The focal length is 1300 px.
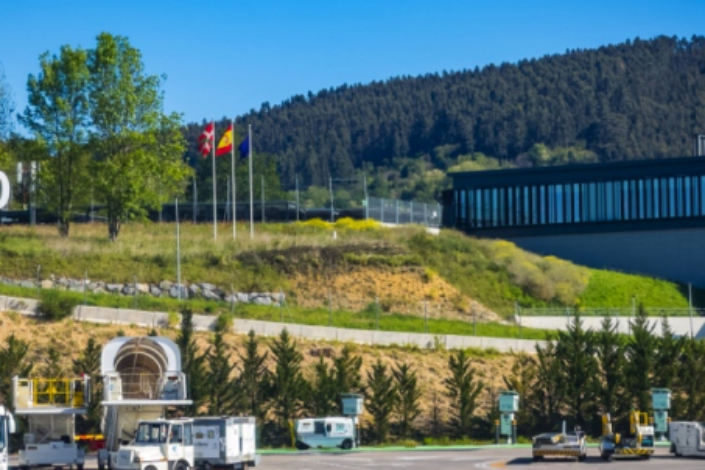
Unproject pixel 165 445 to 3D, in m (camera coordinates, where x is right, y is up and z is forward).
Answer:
(-6.15, -6.96, 42.55)

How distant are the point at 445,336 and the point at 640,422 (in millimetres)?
20982

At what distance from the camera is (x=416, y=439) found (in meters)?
66.9

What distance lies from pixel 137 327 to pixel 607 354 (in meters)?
25.6

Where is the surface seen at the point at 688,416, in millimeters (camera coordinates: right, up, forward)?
(17613, -9524, 69045)

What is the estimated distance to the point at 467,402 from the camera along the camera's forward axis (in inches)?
2603

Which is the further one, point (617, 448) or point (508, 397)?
point (508, 397)

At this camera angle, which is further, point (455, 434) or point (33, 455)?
point (455, 434)

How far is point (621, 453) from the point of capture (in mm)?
51412

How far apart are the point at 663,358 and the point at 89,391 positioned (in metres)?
30.7

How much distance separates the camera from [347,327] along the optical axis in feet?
262

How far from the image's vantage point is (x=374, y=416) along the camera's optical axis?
66.1 metres

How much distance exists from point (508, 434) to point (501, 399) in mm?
2189

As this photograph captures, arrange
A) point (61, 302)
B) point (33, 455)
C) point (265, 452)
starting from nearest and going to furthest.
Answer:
point (33, 455) < point (265, 452) < point (61, 302)

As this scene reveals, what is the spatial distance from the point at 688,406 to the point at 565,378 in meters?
7.09

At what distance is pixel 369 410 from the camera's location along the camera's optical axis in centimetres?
6524

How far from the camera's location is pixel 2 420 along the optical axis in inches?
1661

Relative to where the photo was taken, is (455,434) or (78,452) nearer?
(78,452)

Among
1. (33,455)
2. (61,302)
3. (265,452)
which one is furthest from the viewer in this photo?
(61,302)

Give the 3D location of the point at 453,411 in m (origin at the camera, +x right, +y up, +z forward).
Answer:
(5.35, -9.36, 69.08)

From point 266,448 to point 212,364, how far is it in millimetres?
4833

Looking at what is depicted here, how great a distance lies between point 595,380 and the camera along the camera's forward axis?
67.1 m

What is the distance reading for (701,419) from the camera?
6901 centimetres
